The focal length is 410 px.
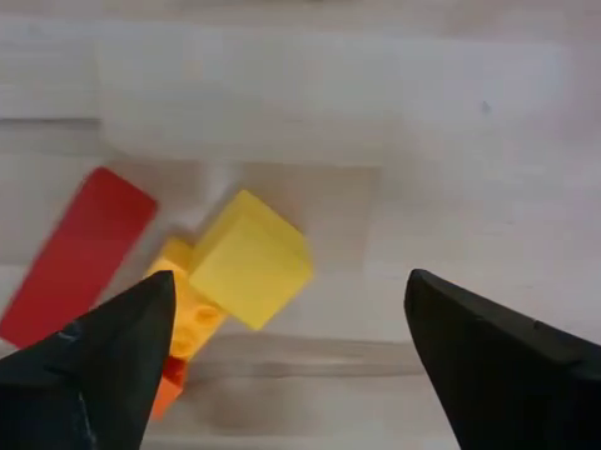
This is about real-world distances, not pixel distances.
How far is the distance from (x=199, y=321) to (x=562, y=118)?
14.7 centimetres

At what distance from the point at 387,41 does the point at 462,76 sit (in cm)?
2.9

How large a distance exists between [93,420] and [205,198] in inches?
3.79

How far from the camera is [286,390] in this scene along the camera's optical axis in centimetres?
18.5

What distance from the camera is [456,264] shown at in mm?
170

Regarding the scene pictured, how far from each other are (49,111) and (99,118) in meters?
0.02

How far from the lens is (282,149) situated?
5.68 inches

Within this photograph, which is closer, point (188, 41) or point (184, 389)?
point (188, 41)

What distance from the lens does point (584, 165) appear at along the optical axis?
161mm

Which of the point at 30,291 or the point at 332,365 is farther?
the point at 332,365

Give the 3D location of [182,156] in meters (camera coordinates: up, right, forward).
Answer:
(0.024, -0.042, 0.141)

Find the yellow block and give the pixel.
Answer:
(251, 259)

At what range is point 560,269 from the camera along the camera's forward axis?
17.7 centimetres

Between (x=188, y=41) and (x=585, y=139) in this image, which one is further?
(x=585, y=139)

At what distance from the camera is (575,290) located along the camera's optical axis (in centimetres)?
18.2

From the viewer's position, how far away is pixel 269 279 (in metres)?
0.13

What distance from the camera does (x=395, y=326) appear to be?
17.8 centimetres

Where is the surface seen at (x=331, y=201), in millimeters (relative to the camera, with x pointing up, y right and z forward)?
(9, 11, 154)
